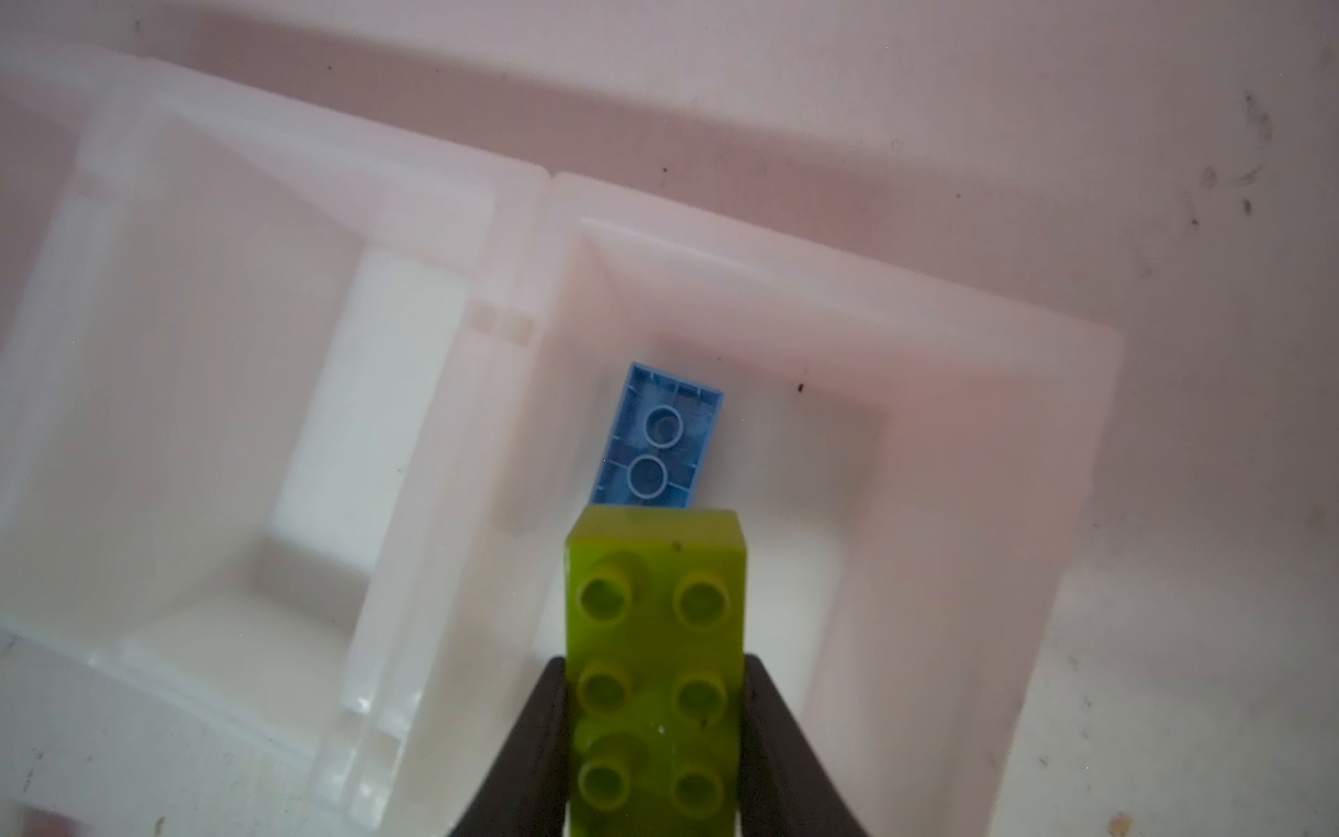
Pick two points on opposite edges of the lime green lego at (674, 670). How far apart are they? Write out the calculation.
True span ≈ 3.0 cm
Edges: (567, 670), (743, 670)
Span in the image = 743 − 567 = 176 px
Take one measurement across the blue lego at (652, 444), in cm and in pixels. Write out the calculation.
True span ≈ 3.1 cm
Edges: (611, 432), (701, 459)
Span in the image = √((701 − 611)² + (459 − 432)²) = 94 px
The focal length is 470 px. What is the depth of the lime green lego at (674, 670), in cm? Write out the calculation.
Depth = focal length × true span / span in the image = 470 × 3.0 / 176 = 8.0 cm
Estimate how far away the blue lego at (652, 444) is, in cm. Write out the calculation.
Depth = focal length × true span / span in the image = 470 × 3.1 / 94 = 15.5 cm
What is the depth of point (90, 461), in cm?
13.2
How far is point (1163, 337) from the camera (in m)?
0.158
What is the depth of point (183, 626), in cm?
16.3
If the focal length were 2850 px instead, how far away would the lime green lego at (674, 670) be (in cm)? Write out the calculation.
Depth = focal length × true span / span in the image = 2850 × 3.0 / 176 = 48.6 cm
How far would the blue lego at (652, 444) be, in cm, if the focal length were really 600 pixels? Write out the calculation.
Depth = focal length × true span / span in the image = 600 × 3.1 / 94 = 19.8 cm
